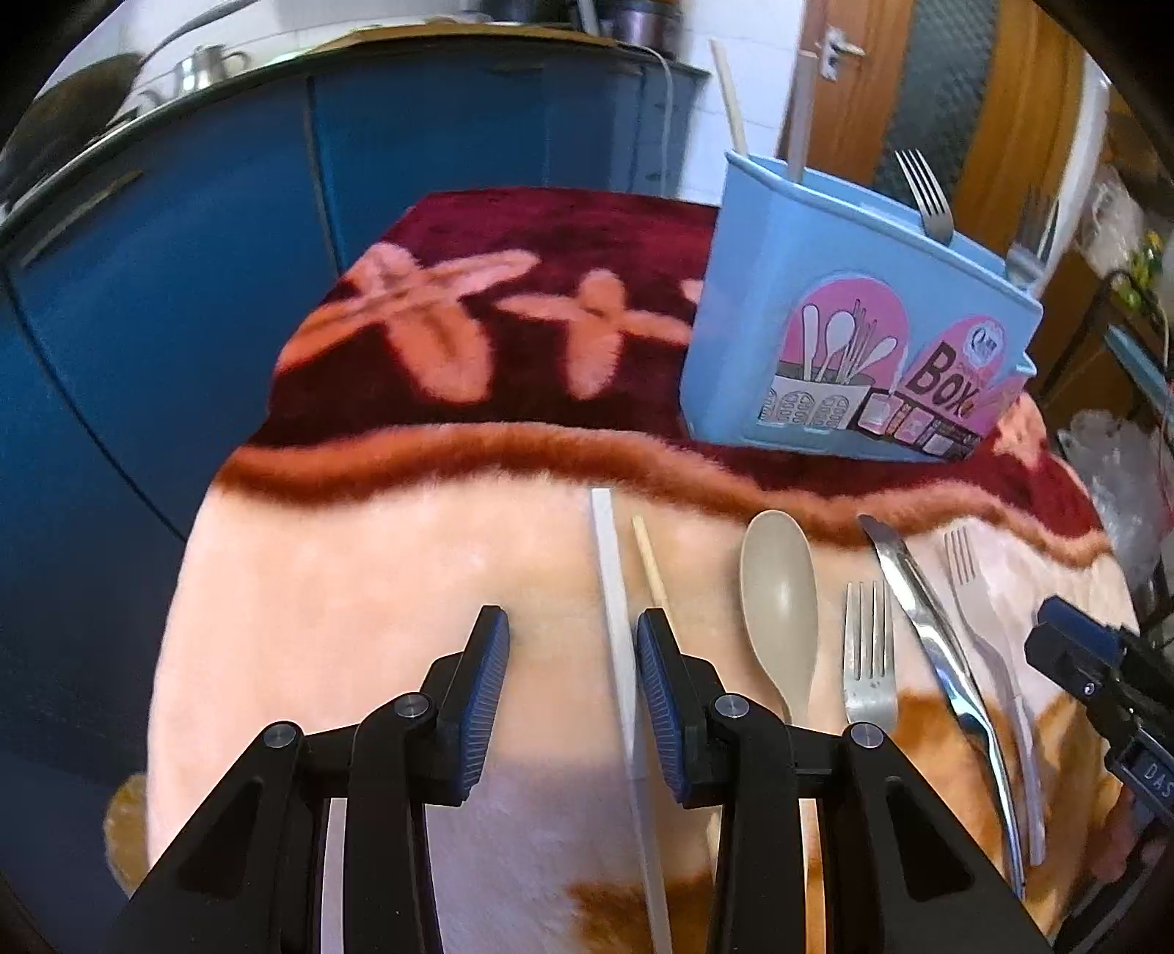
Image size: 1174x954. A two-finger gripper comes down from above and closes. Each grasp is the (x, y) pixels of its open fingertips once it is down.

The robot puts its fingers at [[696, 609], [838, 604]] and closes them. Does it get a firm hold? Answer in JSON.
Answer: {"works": true}

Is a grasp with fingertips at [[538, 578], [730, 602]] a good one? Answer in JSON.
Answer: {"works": false, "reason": "finger_hits_object"}

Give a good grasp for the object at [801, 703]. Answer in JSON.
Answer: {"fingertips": [[702, 627], [837, 621]]}

